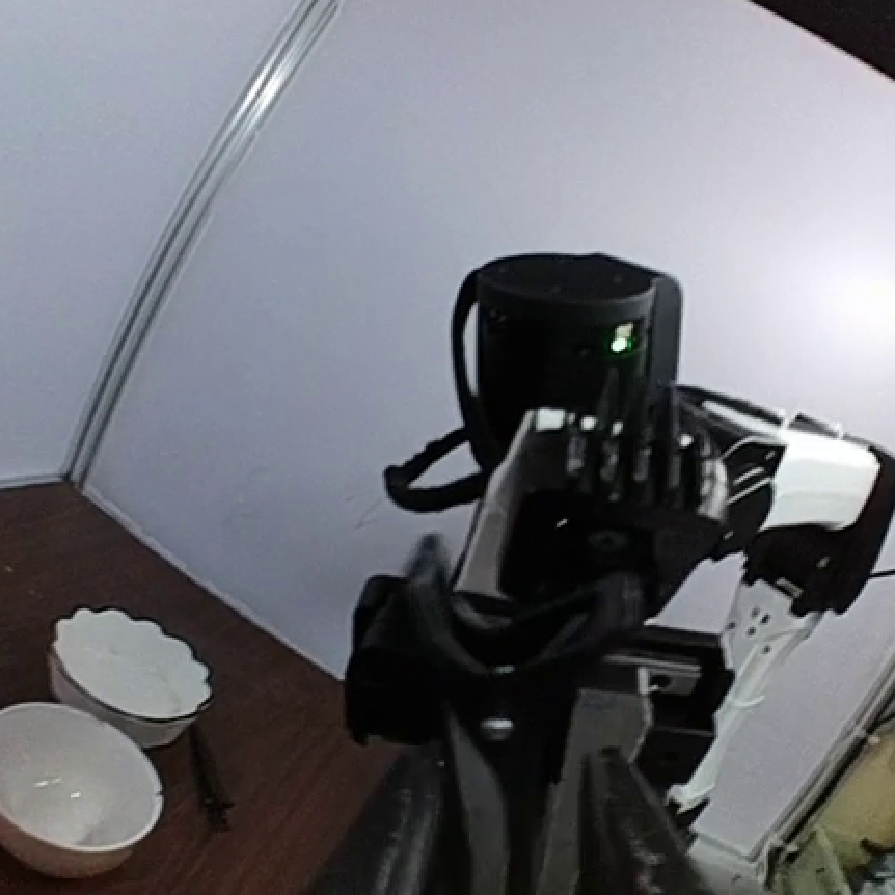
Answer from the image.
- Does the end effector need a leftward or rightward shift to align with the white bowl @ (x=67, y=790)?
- Left
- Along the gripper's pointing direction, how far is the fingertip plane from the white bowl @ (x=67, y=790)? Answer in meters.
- 0.150 m
